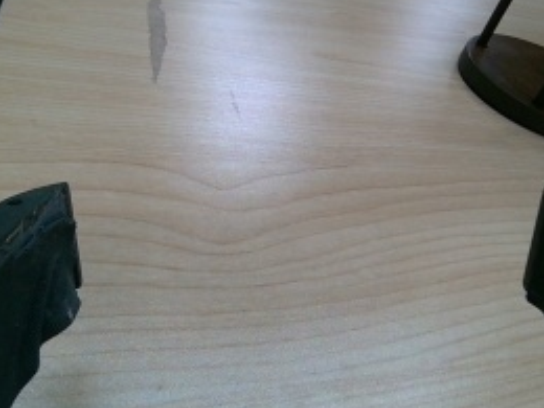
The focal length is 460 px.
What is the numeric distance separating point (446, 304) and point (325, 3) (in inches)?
9.37

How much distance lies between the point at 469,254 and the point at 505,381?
4.9cm

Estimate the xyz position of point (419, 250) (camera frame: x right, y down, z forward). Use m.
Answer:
(0.054, 0.017, 0.170)

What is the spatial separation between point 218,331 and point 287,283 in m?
0.029

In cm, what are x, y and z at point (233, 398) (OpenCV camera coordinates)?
(-1.0, 5.0, 11.7)

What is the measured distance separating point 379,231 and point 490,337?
5.0cm

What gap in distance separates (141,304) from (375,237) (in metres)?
0.087

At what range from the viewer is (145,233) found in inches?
5.72

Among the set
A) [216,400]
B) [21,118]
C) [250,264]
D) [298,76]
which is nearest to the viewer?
[216,400]

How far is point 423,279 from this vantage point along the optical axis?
161 mm

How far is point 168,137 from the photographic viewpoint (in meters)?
0.179

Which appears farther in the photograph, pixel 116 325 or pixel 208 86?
pixel 208 86

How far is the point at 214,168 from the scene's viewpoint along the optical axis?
17.4 cm

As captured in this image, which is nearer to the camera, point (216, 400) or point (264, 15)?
point (216, 400)

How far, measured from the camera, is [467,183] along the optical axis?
208 millimetres

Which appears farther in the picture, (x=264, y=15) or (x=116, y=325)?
(x=264, y=15)

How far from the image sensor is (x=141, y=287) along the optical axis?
13.2cm

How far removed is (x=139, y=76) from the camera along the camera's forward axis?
0.203 metres

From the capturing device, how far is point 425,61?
288mm

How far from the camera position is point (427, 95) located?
0.257 m

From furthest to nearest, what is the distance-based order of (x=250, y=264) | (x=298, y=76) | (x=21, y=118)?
(x=298, y=76) > (x=21, y=118) > (x=250, y=264)

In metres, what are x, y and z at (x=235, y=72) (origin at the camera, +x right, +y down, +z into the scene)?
(-0.018, -0.066, 0.225)

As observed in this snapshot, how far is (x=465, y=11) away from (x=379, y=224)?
0.949 ft
